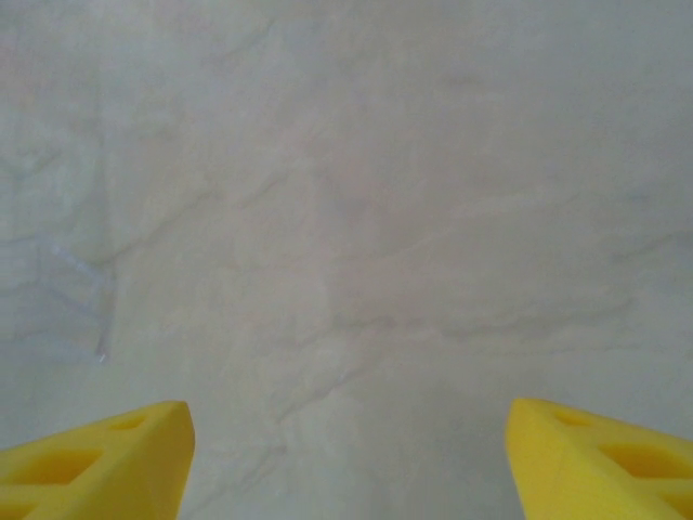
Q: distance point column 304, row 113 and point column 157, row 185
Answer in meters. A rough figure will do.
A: 0.14 m
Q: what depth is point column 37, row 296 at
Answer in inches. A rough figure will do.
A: 14 in
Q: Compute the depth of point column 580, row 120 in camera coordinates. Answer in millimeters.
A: 229 mm
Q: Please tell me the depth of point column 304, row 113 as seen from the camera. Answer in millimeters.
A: 302 mm
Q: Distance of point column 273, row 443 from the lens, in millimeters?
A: 252 mm
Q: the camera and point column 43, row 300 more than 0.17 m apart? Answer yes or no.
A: yes
